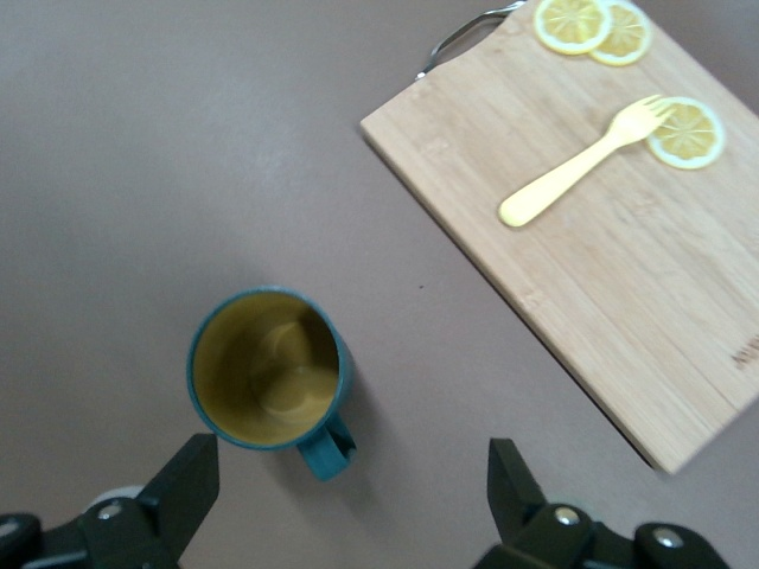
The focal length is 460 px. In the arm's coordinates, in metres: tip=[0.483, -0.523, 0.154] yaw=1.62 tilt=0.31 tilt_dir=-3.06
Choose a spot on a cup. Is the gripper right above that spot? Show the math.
Cup: at (269, 364)
Going straight down, the gripper lands at: (371, 429)
Offset right in the picture ≈ -0.072 m
Offset up in the picture ≈ 0.046 m
Picture right, in the arm's axes = (cos(yaw), sin(yaw)) = (cos(1.62), sin(1.62)) = (-0.049, 0.999)
Picture up, in the arm's axes = (-sin(yaw), cos(yaw)) = (-0.999, -0.049)
Move = offset right × picture right + offset up × picture up = -0.072 × (-0.049, 0.999) + 0.046 × (-0.999, -0.049) = (-0.042, -0.074) m
Goal = tip + move = (0.483, -0.523) + (-0.042, -0.074) = (0.441, -0.597) m
Distance to move = √((-0.042)² + (-0.074)²) = 0.085 m
Lined up (within 0.02 m)? 0.085 ≥ 0.02, so no
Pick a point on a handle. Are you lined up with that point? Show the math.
Handle: at (327, 451)
Going straight down, the gripper lands at: (371, 429)
Offset right in the picture ≈ -0.019 m
Offset up in the picture ≈ -0.004 m
Picture right, in the arm's axes = (cos(yaw), sin(yaw)) = (cos(1.62), sin(1.62)) = (-0.049, 0.999)
Picture up, in the arm's axes = (-sin(yaw), cos(yaw)) = (-0.999, -0.049)
Move = offset right × picture right + offset up × picture up = -0.019 × (-0.049, 0.999) + (-0.004) × (-0.999, -0.049) = (0.005, -0.019) m
Goal = tip + move = (0.483, -0.523) + (0.005, -0.019) = (0.488, -0.542) m
Distance to move = √(0.005² + (-0.019)²) = 0.01965 m
Lined up (within 0.02 m)? 0.01965 < 0.02, so yes
